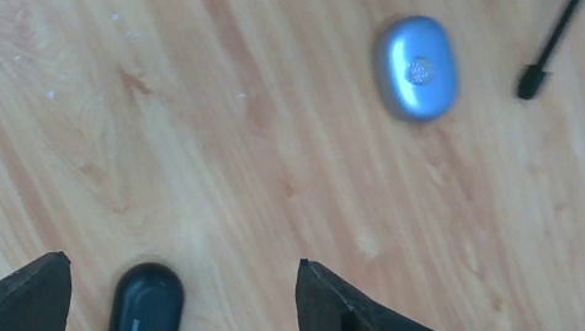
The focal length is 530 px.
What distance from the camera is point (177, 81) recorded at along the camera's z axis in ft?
0.966

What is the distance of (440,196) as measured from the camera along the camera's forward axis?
371 mm

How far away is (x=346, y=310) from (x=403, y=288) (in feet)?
0.898

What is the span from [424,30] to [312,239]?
0.457 feet

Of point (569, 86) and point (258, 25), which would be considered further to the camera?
point (569, 86)

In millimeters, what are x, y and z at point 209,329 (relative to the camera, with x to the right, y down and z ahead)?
(-49, 98, 306)

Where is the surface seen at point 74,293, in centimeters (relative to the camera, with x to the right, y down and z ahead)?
(-12.0, 7.0, 27.3)

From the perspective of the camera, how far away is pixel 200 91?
0.300 metres

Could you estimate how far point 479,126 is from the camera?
382 millimetres

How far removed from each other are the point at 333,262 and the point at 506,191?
0.456 ft

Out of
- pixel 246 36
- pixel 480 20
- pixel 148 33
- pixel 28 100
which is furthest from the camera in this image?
pixel 480 20

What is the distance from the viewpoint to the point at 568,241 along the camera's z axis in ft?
1.374

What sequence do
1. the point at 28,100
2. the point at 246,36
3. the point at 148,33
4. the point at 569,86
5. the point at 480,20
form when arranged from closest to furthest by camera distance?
the point at 28,100 → the point at 148,33 → the point at 246,36 → the point at 480,20 → the point at 569,86

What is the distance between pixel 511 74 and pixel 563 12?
0.149 feet

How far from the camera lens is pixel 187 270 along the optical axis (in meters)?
0.300

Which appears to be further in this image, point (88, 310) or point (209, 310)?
point (209, 310)

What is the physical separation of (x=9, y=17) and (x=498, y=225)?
337 mm

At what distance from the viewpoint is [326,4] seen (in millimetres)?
332

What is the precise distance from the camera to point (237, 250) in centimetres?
31.2

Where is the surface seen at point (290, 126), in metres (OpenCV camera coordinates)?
(-0.003, -0.023, 0.324)

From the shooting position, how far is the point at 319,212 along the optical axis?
1.096ft

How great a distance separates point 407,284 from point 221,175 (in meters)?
0.149

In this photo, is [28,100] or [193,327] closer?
[28,100]
